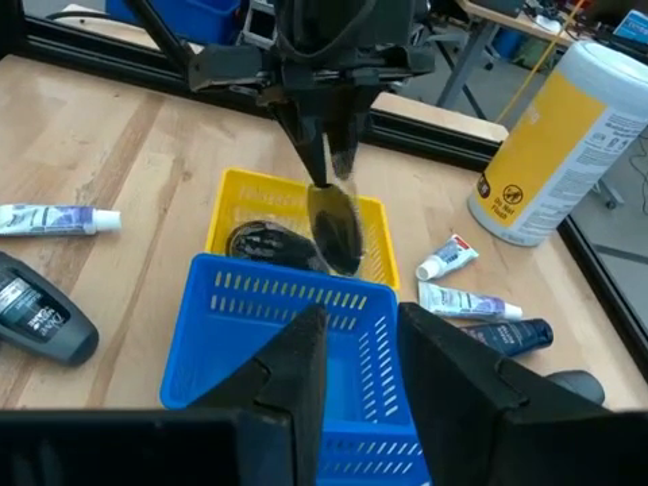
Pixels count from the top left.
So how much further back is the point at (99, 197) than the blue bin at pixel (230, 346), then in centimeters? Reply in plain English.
Along the optical axis, the point at (99, 197) is offset behind the blue bin at pixel (230, 346) by 7 cm.
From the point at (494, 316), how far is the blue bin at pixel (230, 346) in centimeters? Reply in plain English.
Between the point at (494, 316) and the blue bin at pixel (230, 346), the distance is 25 cm.
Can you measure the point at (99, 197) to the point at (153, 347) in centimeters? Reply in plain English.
The direct distance between the point at (99, 197) and the point at (153, 347) works out to 17 cm.
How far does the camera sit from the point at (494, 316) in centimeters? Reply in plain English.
From the viewpoint of this photo, the point at (494, 316) is 42 cm away.
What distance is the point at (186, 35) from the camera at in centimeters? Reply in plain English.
The camera is separated from the point at (186, 35) by 198 cm.
